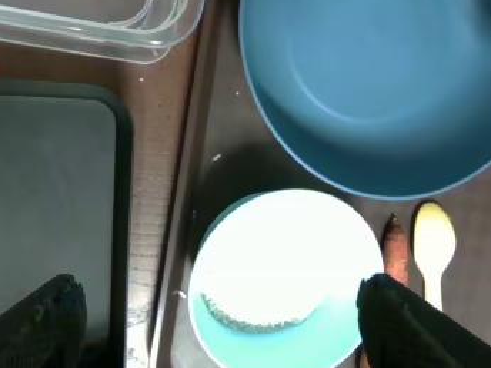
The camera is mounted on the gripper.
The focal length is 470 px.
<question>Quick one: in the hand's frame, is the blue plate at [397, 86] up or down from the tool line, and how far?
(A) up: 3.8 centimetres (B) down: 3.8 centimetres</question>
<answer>(B)</answer>
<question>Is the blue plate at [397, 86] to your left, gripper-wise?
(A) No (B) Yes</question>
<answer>(A)</answer>
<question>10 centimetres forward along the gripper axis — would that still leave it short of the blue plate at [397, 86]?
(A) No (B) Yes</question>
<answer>(B)</answer>
